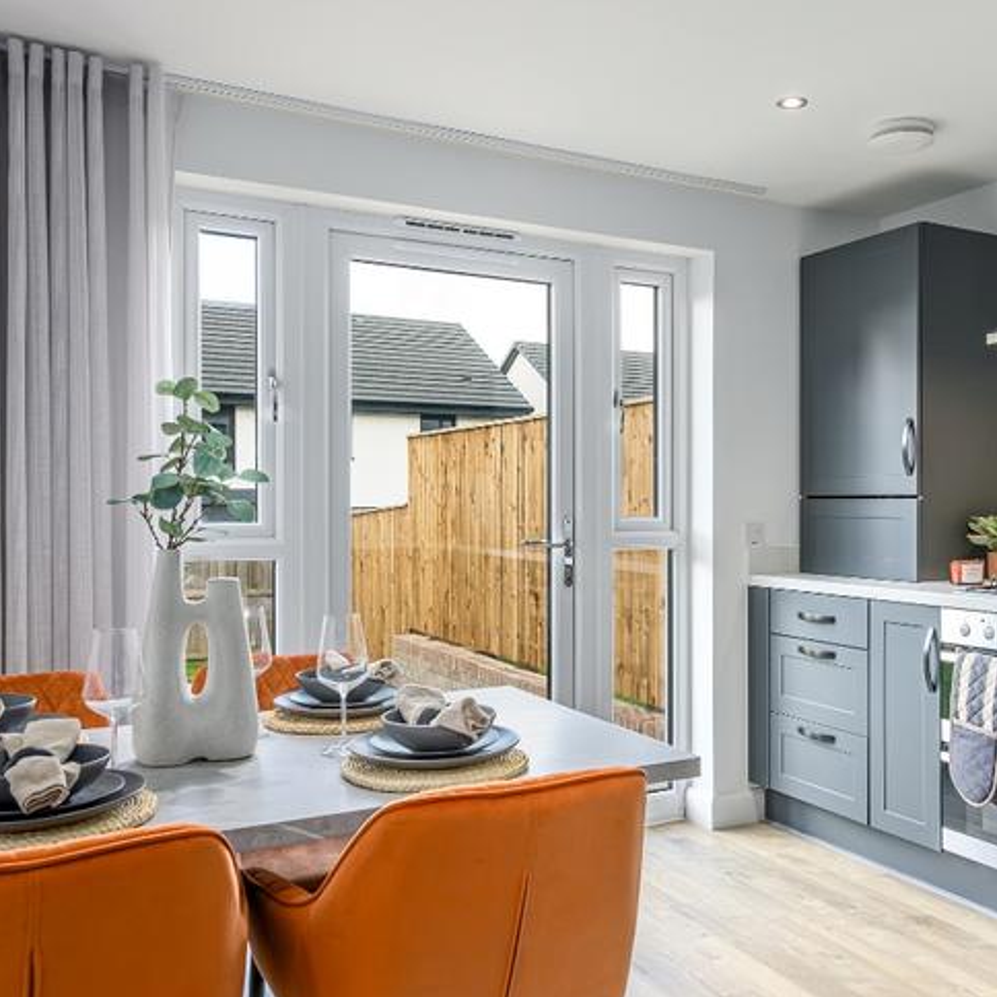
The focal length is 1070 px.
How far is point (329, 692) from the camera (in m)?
2.102
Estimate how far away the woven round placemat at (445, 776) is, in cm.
167.4
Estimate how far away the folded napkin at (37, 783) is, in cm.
141.0
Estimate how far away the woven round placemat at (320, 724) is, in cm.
200.8
